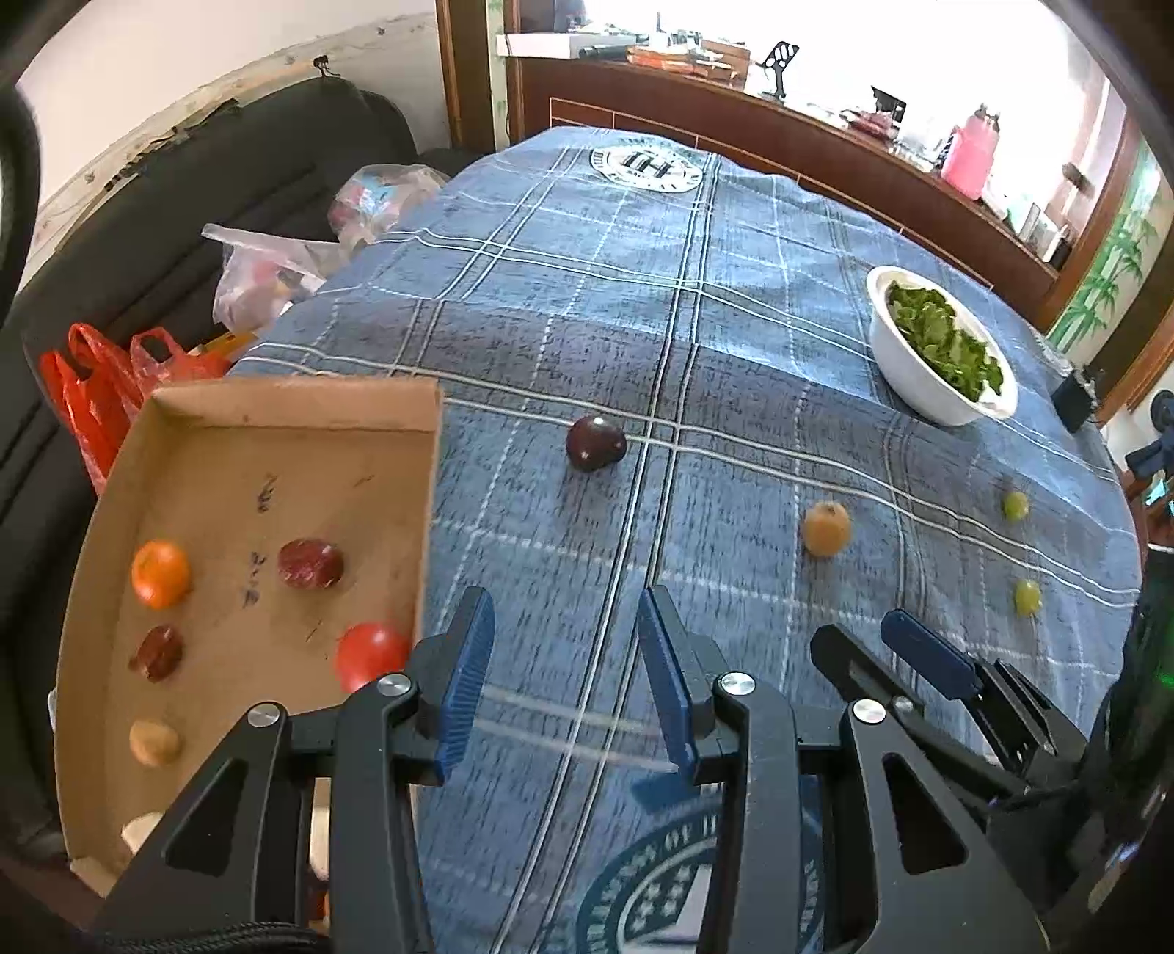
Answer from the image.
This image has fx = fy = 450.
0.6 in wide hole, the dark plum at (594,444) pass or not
No
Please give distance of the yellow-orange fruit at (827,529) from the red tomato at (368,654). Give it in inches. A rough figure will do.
About 8 in
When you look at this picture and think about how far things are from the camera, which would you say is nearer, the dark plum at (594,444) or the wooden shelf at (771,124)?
The dark plum
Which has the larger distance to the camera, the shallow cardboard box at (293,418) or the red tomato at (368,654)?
The shallow cardboard box
